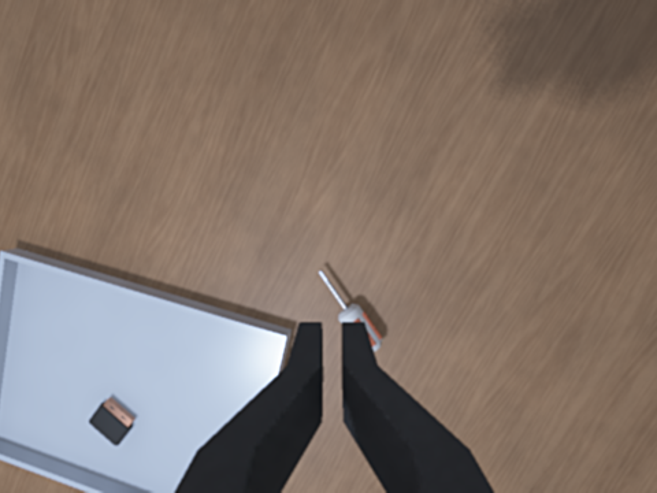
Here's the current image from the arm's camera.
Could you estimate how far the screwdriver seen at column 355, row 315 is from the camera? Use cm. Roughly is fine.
Approximately 37 cm.
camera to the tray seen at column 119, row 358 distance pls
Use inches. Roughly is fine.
Approximately 17 in.
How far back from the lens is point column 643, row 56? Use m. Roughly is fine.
Approximately 0.33 m.
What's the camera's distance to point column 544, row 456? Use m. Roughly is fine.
Approximately 0.37 m.
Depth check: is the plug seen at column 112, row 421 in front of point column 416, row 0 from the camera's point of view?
No.
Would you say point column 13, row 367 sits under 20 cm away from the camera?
No.
